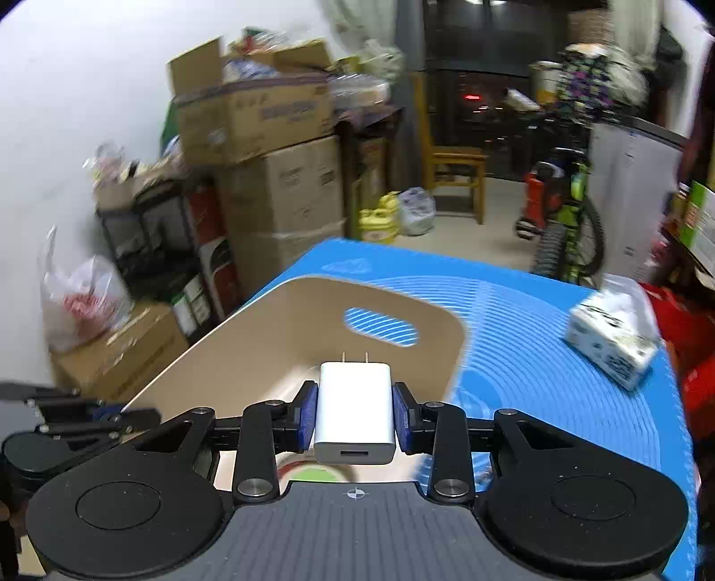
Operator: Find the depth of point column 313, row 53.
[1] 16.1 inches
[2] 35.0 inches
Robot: [2]
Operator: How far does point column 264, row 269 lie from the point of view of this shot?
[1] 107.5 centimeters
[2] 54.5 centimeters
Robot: [1]
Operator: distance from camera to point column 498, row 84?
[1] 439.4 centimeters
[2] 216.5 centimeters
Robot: [2]
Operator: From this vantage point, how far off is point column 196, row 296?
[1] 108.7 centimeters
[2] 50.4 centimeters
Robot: [1]
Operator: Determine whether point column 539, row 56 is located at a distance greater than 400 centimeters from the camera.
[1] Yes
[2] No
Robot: [2]
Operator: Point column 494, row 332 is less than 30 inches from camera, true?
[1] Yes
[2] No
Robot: [1]
